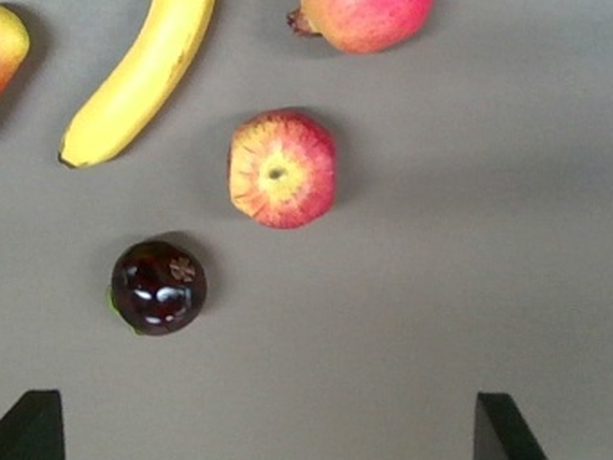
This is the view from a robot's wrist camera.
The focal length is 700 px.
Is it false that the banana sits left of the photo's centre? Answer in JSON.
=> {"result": "no"}
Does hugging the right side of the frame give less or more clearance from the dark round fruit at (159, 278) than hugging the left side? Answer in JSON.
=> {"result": "more"}
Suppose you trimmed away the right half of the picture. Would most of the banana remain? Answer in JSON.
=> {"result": "yes"}
